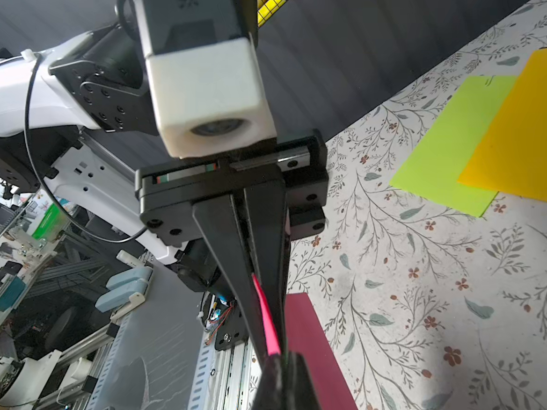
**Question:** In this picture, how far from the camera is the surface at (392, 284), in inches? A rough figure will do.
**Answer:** 15

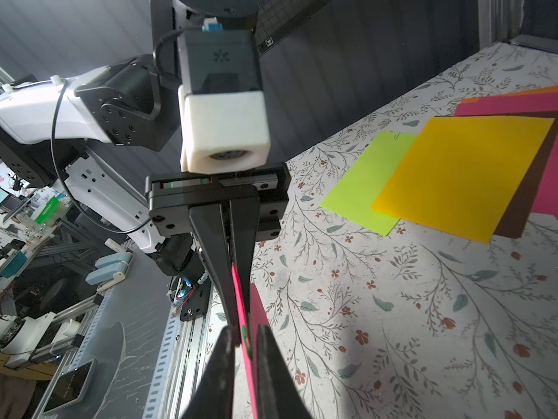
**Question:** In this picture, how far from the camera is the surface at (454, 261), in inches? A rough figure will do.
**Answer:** 13

